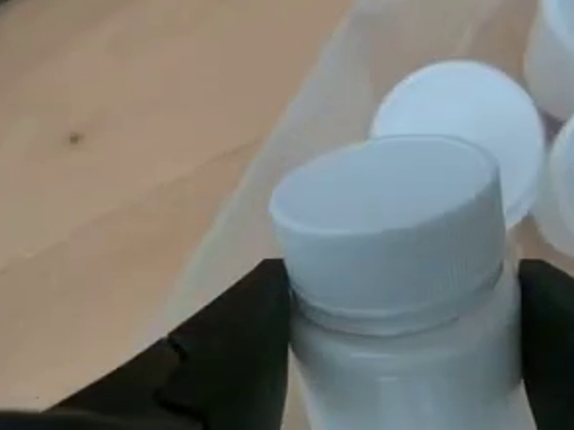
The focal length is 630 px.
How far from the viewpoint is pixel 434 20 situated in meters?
0.204

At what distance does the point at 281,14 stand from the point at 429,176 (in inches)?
5.47

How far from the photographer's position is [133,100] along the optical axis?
23.0cm

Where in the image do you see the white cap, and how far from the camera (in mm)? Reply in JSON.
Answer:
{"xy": [390, 213], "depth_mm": 91}

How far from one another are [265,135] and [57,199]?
81 millimetres

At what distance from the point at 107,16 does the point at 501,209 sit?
188 mm

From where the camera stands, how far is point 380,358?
93mm

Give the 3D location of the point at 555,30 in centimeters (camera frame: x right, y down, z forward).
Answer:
(6.2, -4.3, 14.0)

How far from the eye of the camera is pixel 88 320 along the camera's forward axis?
22.7 centimetres

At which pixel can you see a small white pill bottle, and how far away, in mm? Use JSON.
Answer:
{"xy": [392, 308], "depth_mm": 90}

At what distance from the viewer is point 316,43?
0.214m

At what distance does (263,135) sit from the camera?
0.216 meters

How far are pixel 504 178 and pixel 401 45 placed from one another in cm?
9.6

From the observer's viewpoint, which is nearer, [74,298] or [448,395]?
[448,395]

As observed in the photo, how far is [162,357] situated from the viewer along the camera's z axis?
0.235ft

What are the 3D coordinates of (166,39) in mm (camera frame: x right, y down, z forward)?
(-44, -64, 229)

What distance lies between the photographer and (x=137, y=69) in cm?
23.0

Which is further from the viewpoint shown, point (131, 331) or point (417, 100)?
point (131, 331)

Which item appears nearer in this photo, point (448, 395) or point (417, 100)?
point (448, 395)
